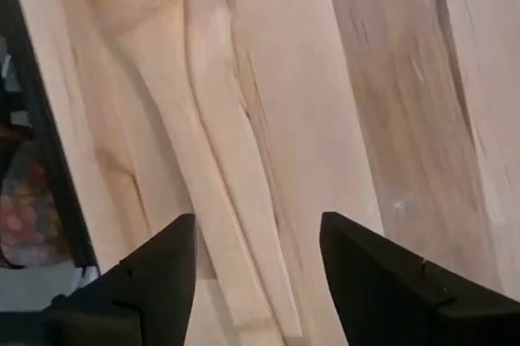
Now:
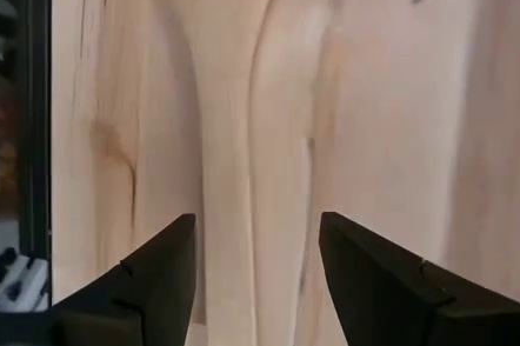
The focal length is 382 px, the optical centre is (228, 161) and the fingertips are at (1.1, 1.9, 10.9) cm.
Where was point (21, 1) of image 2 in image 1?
[21, 78]
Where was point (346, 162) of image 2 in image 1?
[277, 120]
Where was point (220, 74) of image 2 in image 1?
[166, 82]
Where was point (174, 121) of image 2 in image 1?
[148, 130]
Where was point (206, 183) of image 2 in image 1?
[182, 168]
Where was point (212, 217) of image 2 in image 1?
[196, 192]
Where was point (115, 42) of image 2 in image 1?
[91, 87]
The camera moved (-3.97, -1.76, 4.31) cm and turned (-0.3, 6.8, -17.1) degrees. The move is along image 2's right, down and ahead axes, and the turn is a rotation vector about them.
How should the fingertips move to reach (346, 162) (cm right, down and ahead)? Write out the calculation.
In image 1: (277, 120)
Lens distortion: small
Corrected for the turn = (277, 120) rotated by (0.3, -6.8, 17.1) degrees = (242, 128)
Parallax in x = 242 - 346 = -104 px
Pixels from centre = 242 - 228 = 14 px
Depth = (focal length × move right - pixels from centre × move ahead) / parallax = (382 × (-3.97) - 14 × 4.31) / (-104) = (-1516.54 - 60.34) / (-104) = -1576.88 / (-104) = 15.2 cm
Right of the camera = (x - centre x) × depth / focal length = (346 - 228) × 15.2 / 382 = 4.7 cm
Down from the camera = (y - centre y) × depth / focal length = (162 - 161) × 15.2 / 382 = 0.0 cm
Offset = (right, down, depth) - fingertips = (4.7, 0.0, 15.2) - (1.1, 1.9, 10.9) = (3.6, -1.9, 4.3) cm
Between the fingers? no
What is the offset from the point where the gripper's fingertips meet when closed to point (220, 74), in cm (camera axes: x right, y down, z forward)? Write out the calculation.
In image 1: (166, 82)
Lens distortion: small
Corrected for the turn = (166, 82) rotated by (0.3, -6.8, 17.1) degrees = (146, 56)
Parallax in x = 146 - 220 = -74 px
Pixels from centre = 146 - 228 = -82 px
Depth = (focal length × move right - pixels from centre × move ahead) / parallax = (382 × (-3.97) - (-82) × 4.31) / (-74) = (-1516.54 - (-353.42)) / (-74) = -1163.12 / (-74) = 15.7 cm
Right of the camera = (x - centre x) × depth / focal length = (220 - 228) × 15.7 / 382 = -0.3 cm
Down from the camera = (y - centre y) × depth / focal length = (74 - 161) × 15.7 / 382 = -3.6 cm
Offset = (right, down, depth) - fingertips = (-0.3, -3.6, 15.7) - (1.1, 1.9, 10.9) = (-1.4, -5.5, 4.8) cm
Between the fingers? no
